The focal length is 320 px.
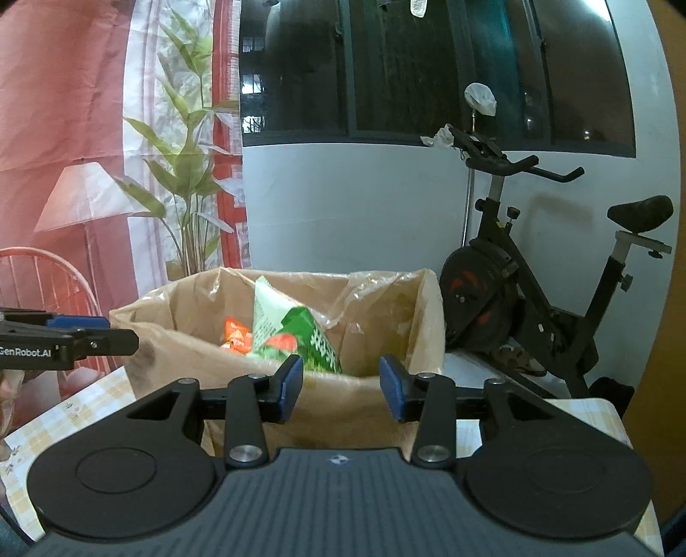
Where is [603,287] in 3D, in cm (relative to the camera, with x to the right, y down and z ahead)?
(81.0, 1.2, 73.5)

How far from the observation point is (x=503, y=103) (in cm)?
136.6

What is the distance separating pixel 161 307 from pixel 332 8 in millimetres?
1644

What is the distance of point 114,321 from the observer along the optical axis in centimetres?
24.9

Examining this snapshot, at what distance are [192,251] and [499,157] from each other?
1147mm

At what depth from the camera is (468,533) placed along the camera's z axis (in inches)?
1.34

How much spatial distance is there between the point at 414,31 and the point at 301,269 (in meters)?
1.476

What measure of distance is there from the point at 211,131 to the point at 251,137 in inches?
18.29

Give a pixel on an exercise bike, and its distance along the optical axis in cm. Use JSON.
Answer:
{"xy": [535, 300], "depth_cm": 97.5}

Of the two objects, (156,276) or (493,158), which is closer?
(156,276)

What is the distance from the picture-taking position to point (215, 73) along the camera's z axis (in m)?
0.689

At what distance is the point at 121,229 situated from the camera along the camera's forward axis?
0.556 meters

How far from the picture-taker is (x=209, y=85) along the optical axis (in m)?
0.682

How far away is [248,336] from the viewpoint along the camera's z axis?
367mm

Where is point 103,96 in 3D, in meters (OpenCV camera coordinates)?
(-0.489, -0.387, 0.437)

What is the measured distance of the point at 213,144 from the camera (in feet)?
2.439

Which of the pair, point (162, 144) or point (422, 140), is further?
point (422, 140)
